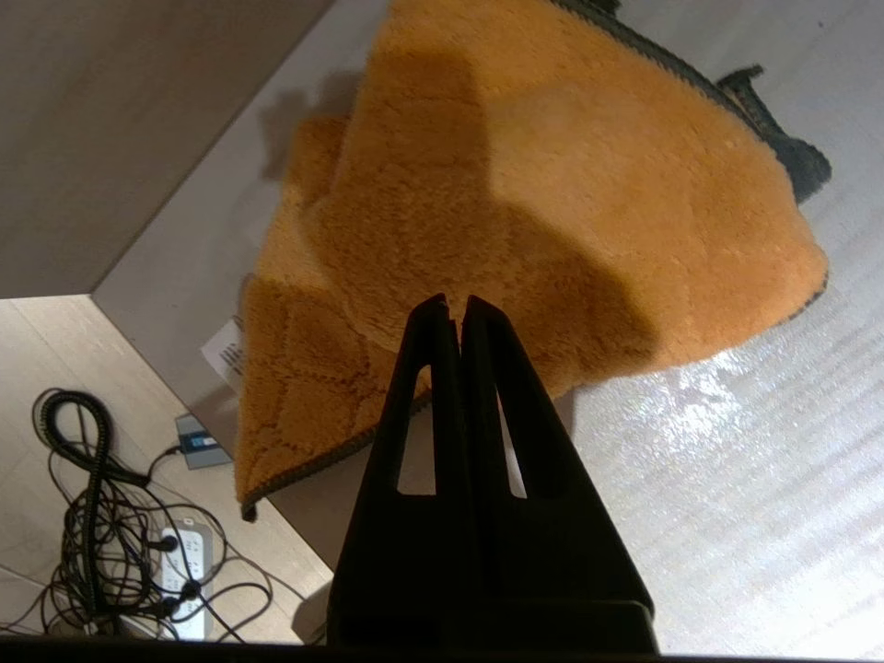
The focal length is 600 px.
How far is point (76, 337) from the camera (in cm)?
106.0
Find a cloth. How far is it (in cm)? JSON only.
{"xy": [548, 212], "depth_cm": 15.8}
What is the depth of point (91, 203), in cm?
21.6
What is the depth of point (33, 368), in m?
1.09
